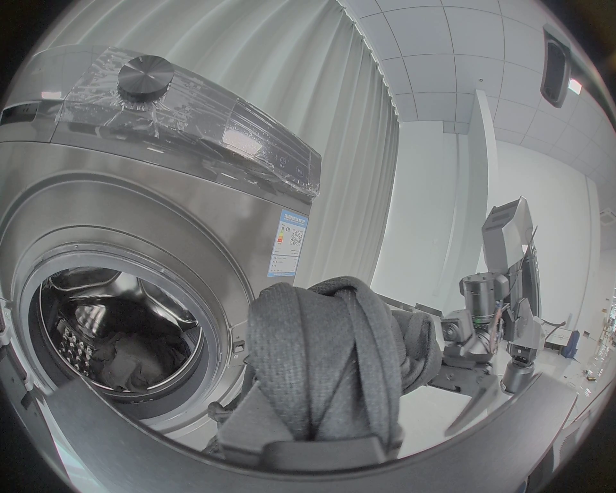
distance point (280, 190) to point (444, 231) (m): 2.47
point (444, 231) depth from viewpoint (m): 1.85
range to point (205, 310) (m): 0.19
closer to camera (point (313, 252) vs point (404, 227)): point (313, 252)
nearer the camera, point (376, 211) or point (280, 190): point (280, 190)
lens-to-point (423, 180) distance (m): 1.99
